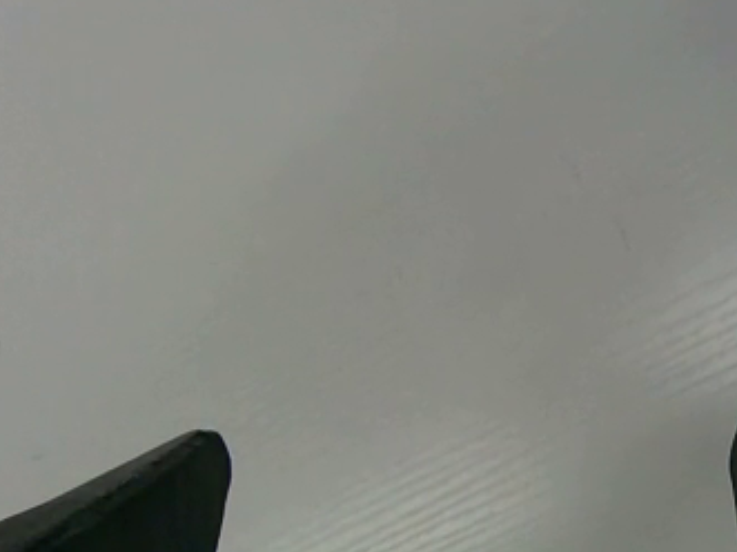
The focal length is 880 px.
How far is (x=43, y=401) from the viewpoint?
0.382 m

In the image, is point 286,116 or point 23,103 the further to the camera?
point 23,103

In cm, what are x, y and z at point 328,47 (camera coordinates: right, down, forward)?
(-1.4, -8.9, 35.8)

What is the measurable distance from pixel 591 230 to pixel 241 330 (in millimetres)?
140

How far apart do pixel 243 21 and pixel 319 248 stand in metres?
0.101

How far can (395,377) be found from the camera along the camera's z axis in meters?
0.327

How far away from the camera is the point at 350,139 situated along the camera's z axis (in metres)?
0.349

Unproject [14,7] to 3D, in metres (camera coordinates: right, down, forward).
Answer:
(-0.152, -0.116, 0.419)

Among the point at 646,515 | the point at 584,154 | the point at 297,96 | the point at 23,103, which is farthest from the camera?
the point at 23,103

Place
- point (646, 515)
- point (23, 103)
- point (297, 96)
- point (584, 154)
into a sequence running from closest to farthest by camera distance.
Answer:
point (646, 515) → point (584, 154) → point (297, 96) → point (23, 103)

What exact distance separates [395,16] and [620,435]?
0.595 feet

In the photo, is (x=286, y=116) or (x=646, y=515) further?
(x=286, y=116)

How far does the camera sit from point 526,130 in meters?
0.323

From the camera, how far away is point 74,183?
393 mm

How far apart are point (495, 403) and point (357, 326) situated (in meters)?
0.061

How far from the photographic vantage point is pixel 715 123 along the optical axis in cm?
29.7

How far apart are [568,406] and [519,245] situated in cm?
6.1

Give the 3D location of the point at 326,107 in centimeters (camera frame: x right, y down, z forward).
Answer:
(-1.5, -6.5, 35.5)

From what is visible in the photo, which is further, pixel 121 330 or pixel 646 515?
pixel 121 330

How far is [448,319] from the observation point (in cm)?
32.3

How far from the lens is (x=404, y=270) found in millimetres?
332

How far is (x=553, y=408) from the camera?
0.303 metres

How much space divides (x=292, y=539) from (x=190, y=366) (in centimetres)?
8.0
